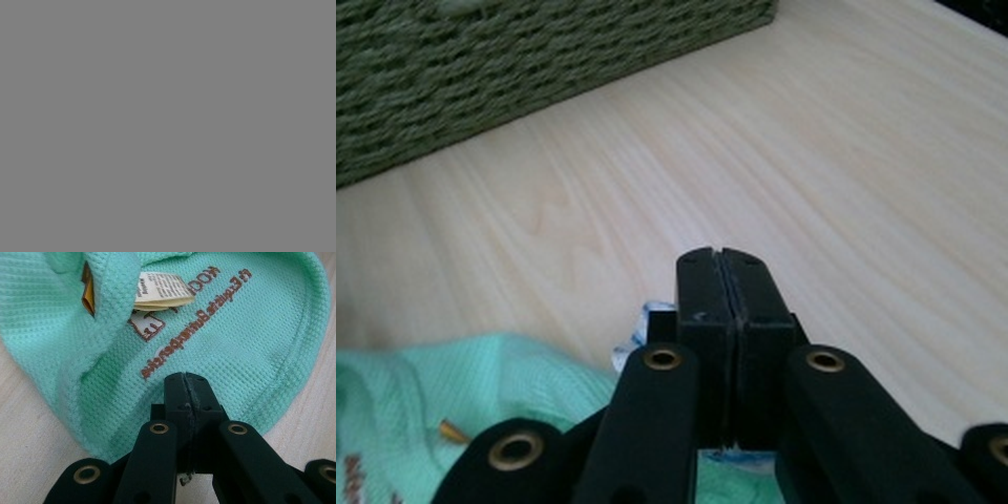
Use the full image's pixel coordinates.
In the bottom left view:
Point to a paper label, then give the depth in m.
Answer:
(162,294), 0.115 m

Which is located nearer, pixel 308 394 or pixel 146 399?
pixel 146 399

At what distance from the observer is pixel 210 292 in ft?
0.44

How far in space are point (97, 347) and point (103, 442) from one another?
0.121 feet

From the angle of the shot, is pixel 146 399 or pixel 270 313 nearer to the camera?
pixel 146 399

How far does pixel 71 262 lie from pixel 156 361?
58 mm

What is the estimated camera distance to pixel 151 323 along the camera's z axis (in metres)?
0.12

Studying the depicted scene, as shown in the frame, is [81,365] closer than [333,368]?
Yes

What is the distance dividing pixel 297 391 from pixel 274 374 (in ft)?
0.05

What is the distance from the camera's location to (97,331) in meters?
0.09

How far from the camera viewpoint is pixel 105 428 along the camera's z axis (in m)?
0.09

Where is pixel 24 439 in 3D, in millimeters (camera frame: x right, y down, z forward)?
(-65, 28, 101)

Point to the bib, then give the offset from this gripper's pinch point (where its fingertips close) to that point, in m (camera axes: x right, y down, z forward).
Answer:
(234, 331), offset (0.030, -0.034, 0.015)

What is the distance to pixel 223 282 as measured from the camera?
0.448 ft

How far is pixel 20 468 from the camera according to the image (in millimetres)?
97

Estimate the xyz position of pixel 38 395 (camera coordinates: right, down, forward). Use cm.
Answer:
(-6.3, 0.8, 10.8)

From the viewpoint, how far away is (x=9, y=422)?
0.10 metres

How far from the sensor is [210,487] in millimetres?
102

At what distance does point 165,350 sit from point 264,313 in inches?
2.77
